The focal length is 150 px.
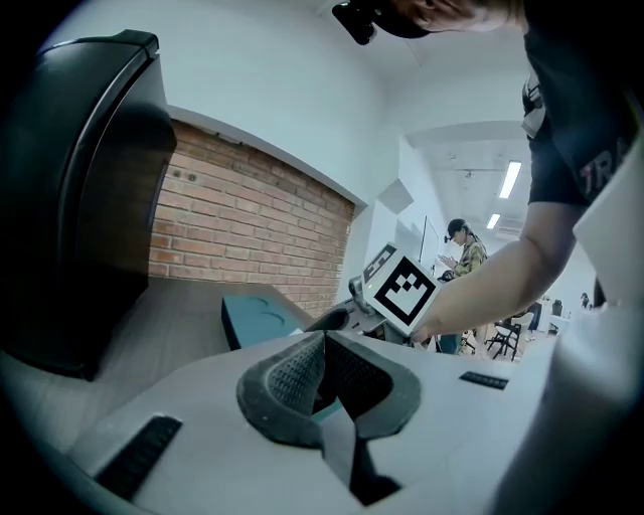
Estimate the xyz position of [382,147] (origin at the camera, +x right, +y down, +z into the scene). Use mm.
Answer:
(498, -916, 1068)

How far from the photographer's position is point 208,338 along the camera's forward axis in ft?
0.90

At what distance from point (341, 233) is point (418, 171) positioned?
6.077ft

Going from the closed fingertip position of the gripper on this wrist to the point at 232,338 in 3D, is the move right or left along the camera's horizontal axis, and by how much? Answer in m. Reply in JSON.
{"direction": "left", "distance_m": 0.182}

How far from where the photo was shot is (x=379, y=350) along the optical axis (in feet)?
0.25

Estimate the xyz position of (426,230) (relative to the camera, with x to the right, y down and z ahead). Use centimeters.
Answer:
(134.7, -33.5, 176.3)

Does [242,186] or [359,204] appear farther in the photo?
[359,204]

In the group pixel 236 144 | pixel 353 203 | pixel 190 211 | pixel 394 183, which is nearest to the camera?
pixel 190 211

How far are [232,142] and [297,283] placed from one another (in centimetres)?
85.0

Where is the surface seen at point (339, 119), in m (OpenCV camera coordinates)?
(0.107, -0.912, 0.804)

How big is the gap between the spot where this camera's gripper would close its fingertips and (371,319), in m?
0.06

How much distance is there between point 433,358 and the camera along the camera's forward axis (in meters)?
0.06

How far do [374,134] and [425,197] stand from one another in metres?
1.64

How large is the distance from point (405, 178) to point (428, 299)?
124.6 centimetres

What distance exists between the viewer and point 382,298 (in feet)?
0.45

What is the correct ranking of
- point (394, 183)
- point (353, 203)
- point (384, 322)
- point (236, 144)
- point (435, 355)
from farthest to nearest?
point (353, 203), point (394, 183), point (236, 144), point (384, 322), point (435, 355)

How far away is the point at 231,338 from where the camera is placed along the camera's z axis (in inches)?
10.16

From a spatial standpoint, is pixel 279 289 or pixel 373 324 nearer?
pixel 373 324

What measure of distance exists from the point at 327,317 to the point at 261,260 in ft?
2.08

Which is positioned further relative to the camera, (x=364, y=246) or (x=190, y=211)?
(x=364, y=246)

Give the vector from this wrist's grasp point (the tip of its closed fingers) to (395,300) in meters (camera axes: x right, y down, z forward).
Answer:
(0.062, -0.010, 0.027)

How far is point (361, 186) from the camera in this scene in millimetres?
1040

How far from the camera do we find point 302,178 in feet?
2.80

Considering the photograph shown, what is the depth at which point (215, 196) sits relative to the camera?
572mm

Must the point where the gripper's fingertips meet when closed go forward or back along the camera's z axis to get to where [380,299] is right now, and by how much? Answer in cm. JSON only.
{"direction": "forward", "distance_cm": 2.7}

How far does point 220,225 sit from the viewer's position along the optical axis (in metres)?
0.61

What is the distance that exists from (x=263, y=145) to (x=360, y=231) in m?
0.86
